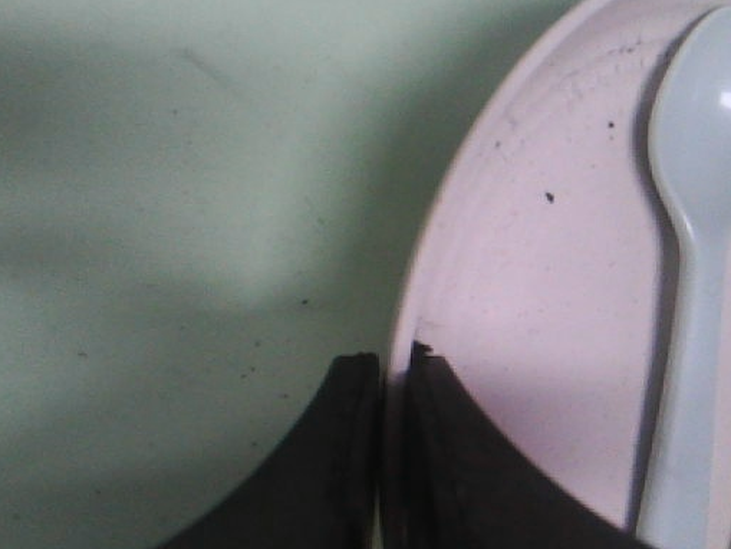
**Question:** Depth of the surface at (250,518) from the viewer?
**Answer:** 7 centimetres

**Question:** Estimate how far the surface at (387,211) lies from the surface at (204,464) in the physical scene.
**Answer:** 7 centimetres

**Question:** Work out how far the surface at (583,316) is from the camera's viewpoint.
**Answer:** 17 centimetres

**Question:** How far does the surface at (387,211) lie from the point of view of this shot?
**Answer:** 16 centimetres

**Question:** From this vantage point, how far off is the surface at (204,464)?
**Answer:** 14 centimetres

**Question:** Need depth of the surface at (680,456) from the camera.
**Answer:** 18 centimetres

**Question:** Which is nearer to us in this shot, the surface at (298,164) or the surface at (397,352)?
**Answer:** The surface at (397,352)

